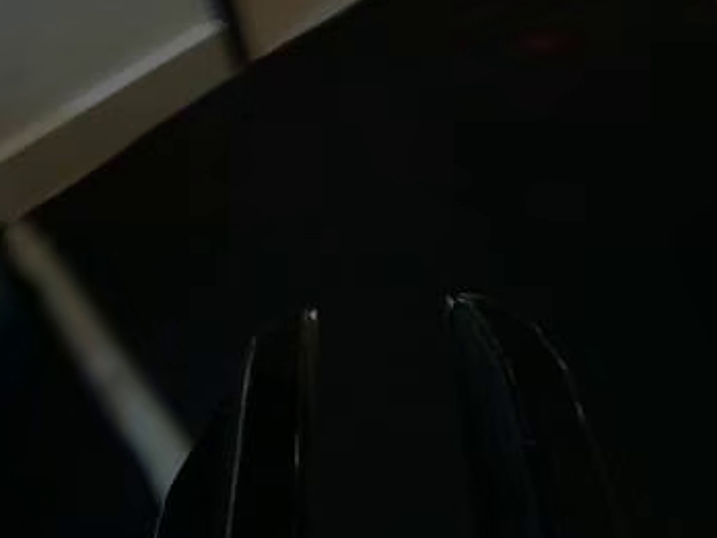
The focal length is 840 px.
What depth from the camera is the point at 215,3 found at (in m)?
1.016

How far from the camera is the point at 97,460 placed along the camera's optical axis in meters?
0.847

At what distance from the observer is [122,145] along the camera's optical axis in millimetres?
1037

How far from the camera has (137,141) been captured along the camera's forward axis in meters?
1.038

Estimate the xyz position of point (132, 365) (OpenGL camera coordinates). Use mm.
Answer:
(-239, -102, -888)

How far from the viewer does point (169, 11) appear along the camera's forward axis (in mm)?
983

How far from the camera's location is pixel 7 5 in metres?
0.849

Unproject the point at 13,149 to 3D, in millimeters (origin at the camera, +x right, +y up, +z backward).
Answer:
(-402, 139, -953)

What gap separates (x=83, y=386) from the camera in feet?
2.898

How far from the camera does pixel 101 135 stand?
1.010 m

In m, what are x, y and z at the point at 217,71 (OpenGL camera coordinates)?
(-0.184, 0.257, -1.072)

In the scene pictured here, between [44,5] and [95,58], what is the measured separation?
99mm

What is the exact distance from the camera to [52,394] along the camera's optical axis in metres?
0.881
